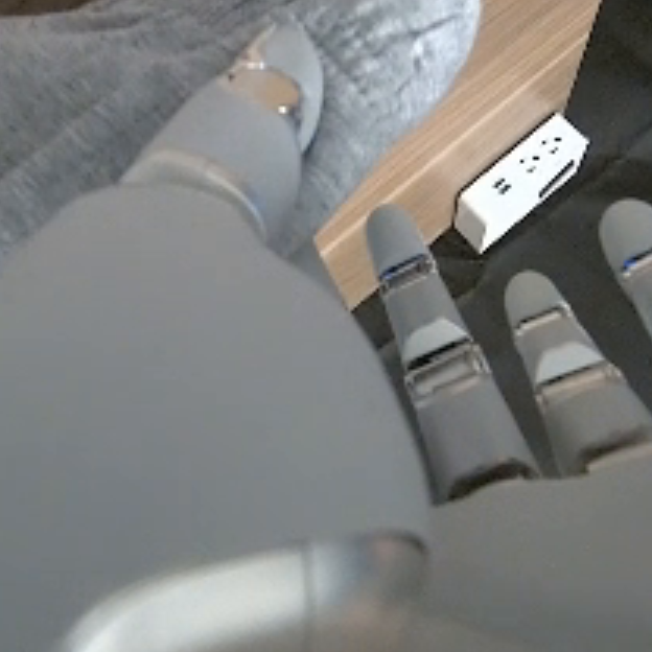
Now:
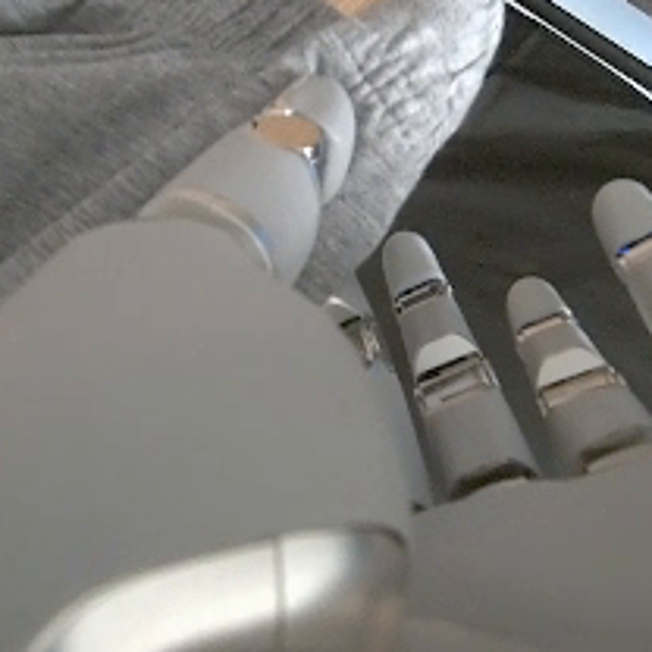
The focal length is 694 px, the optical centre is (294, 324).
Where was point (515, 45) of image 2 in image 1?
out of view
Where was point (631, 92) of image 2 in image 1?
out of view
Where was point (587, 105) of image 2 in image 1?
out of view
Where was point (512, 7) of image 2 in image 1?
out of view
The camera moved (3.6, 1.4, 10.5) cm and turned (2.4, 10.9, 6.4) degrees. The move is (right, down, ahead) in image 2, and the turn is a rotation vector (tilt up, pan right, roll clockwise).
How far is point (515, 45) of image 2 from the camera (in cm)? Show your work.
Match in image 1: out of view, so can't triangulate
Depth ≈ 71.9 cm
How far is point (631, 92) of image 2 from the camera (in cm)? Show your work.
Match in image 1: out of view, so can't triangulate
Depth ≈ 69.3 cm
